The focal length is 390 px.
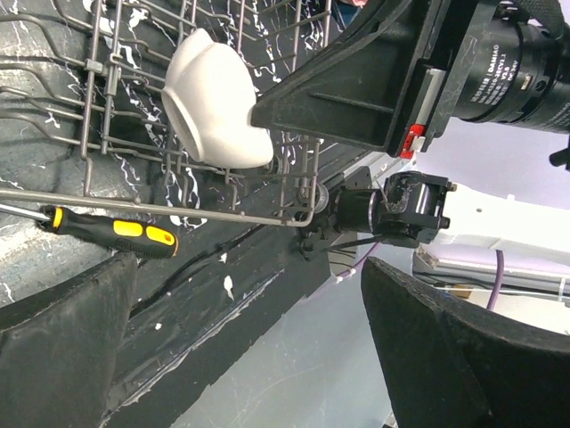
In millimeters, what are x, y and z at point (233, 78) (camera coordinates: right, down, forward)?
(-30, -78, 220)

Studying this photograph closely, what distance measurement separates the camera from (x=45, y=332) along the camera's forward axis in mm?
79

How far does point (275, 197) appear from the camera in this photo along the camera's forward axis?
46.4 centimetres

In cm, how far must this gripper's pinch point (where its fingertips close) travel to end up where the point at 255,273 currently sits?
29.6

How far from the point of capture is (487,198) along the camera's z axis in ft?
1.49

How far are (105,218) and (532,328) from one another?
269 mm

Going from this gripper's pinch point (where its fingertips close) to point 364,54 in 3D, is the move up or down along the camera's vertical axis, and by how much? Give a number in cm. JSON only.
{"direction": "up", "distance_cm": 10.4}

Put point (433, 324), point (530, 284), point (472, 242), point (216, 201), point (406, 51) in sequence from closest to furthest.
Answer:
point (433, 324) < point (406, 51) < point (216, 201) < point (472, 242) < point (530, 284)

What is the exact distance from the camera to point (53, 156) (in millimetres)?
262

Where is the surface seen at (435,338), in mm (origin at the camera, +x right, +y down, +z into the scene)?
(35, 30, 94)

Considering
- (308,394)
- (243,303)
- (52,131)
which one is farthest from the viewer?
(308,394)

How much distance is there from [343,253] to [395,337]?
1.552ft

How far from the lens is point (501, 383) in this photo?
71mm

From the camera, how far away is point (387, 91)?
0.22 m

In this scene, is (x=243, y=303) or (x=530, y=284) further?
(x=530, y=284)

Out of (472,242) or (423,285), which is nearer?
(423,285)

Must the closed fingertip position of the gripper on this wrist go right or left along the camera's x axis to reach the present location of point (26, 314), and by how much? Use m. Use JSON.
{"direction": "left", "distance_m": 0.042}

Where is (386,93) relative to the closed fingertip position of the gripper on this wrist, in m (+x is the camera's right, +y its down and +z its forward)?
(0.071, -0.086, 0.071)

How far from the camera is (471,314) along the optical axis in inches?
3.66

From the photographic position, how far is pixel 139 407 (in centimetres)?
32.4

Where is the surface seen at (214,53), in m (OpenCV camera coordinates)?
(-0.041, -0.093, 0.220)

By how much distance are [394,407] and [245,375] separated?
0.35m

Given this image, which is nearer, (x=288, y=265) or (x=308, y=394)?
(x=288, y=265)

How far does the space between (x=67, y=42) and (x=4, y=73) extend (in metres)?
0.05

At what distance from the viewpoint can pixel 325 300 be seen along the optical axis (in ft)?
1.84

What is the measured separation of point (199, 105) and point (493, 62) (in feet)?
0.52

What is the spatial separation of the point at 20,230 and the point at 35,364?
0.708ft
